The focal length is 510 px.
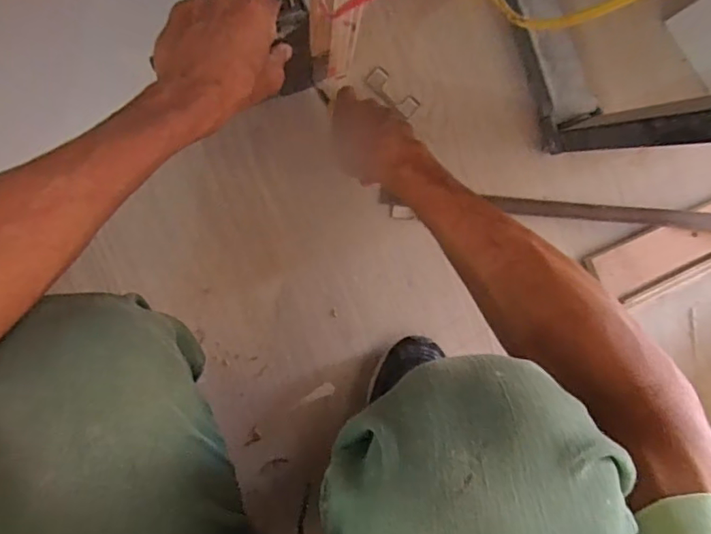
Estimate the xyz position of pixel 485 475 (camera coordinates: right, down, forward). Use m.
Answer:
(0.042, 0.067, 0.164)

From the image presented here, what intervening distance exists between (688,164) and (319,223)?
1.492 ft

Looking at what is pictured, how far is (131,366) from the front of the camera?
0.240 m

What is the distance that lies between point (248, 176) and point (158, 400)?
1.221 feet

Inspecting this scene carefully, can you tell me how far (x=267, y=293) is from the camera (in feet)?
1.912

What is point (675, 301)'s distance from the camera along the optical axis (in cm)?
61.4

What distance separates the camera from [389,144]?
412 mm

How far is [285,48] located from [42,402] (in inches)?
13.26

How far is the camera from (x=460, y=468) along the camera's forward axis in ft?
0.544

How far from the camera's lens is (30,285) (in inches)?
9.49

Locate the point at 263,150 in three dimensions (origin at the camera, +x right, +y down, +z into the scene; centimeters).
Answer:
(-10.5, -13.2, 58.1)

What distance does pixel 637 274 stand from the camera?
0.594 m

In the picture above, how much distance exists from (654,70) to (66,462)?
700 mm

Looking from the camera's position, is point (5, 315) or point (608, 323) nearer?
point (5, 315)

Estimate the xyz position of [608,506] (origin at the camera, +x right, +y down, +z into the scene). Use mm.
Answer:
(83, 78, 168)

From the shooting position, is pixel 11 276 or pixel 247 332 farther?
pixel 247 332

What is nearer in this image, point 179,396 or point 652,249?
point 179,396

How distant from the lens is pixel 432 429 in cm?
17.8

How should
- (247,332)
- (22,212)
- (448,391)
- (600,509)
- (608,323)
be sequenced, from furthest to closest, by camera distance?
(247,332)
(608,323)
(22,212)
(448,391)
(600,509)

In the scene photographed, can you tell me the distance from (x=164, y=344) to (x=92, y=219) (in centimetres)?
8.1

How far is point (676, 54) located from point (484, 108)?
245 millimetres

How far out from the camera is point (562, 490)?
0.539 feet

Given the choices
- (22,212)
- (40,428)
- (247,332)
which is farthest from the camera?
(247,332)
